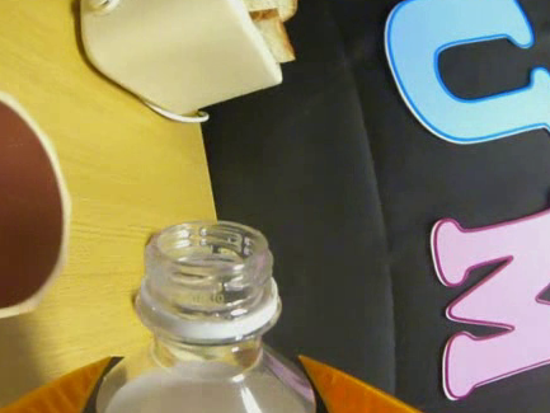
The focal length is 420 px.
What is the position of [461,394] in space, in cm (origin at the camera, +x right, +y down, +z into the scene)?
(32.8, 36.1, 58.7)

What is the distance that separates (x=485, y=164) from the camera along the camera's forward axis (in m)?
0.593

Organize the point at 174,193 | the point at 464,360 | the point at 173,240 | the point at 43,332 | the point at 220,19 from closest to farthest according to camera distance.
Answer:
the point at 173,240 → the point at 43,332 → the point at 220,19 → the point at 174,193 → the point at 464,360

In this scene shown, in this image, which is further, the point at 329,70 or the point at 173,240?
the point at 329,70

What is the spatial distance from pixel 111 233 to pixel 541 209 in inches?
24.62

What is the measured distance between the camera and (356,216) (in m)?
0.619

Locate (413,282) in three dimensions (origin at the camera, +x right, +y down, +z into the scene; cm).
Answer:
(21.4, 13.3, 60.5)

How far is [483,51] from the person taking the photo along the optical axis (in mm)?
594

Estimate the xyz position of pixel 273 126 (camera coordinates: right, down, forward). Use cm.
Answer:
(0.0, -14.3, 64.0)

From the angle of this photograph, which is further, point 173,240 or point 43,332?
point 43,332

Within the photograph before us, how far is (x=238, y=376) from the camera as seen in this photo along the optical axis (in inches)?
3.85

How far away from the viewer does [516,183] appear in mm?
585

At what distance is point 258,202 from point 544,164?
1.577 ft

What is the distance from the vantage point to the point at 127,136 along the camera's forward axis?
0.410m

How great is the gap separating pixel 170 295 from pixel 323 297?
0.560m

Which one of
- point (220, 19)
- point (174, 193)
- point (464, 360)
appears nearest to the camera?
point (220, 19)

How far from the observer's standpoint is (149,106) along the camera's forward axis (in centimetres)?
46.6

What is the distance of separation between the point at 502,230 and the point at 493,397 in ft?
1.087

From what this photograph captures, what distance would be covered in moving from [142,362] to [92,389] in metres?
0.026

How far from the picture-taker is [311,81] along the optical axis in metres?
0.634

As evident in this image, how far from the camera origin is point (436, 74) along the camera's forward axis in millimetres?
605
